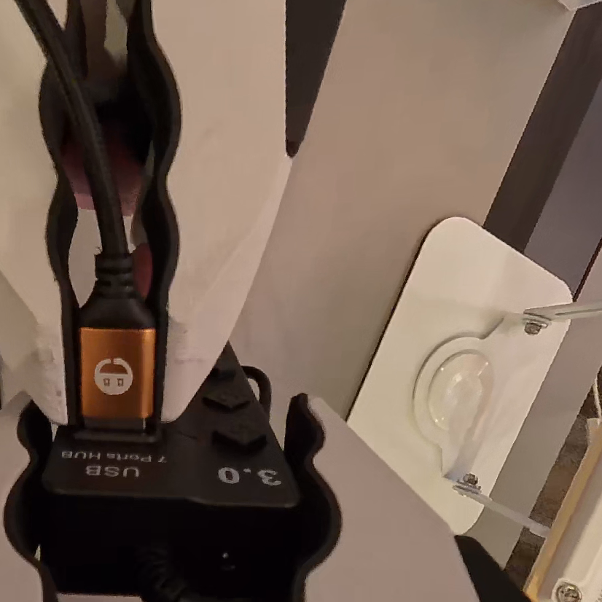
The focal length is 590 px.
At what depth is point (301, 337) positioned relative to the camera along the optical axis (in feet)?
1.408

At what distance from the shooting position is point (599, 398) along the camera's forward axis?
1.770 metres

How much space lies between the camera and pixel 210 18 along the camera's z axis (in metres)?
0.124

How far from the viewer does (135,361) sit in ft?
0.341

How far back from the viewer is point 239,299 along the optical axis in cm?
11.9

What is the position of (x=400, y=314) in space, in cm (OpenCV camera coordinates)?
(6.7, 1.7, 46.7)

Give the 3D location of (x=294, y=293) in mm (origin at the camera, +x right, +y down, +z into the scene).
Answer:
(-8, 0, 425)

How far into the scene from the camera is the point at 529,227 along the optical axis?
53.0 cm

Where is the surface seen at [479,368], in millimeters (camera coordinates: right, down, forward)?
(133, 60, 500)

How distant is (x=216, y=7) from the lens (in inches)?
4.92

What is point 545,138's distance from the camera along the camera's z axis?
1.739 ft

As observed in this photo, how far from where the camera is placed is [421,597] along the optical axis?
0.253 ft
